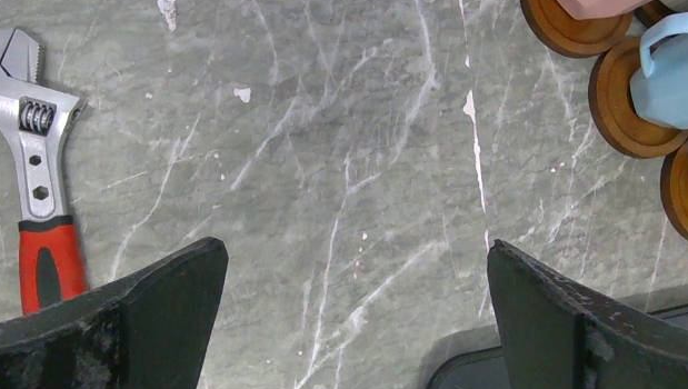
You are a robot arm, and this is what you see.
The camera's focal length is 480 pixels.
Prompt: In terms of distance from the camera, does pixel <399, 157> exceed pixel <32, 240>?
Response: yep

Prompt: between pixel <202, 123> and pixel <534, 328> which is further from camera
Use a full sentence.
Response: Depth comparison of pixel <202, 123> and pixel <534, 328>: the farther is pixel <202, 123>.

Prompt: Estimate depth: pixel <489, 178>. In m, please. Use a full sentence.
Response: The camera is separated from pixel <489, 178> by 0.385 meters.

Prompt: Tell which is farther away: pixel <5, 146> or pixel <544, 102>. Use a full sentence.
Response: Ranking pixel <5, 146> and pixel <544, 102> by depth, the farther comes out as pixel <544, 102>.

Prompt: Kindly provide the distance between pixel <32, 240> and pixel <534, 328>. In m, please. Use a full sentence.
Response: The estimated distance from pixel <534, 328> to pixel <32, 240> is 0.309 meters.

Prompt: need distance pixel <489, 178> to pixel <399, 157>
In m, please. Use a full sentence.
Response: The estimated distance from pixel <399, 157> to pixel <489, 178> is 0.079 meters.

